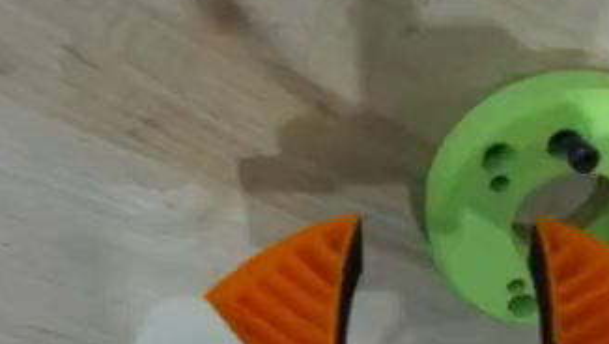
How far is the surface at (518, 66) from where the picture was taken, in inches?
It's about 8.2 in away.
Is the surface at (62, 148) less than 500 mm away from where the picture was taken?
Yes
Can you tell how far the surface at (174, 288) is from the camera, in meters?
I'd estimate 0.261 m.
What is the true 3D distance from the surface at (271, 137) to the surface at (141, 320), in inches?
Roughly 3.6 in.
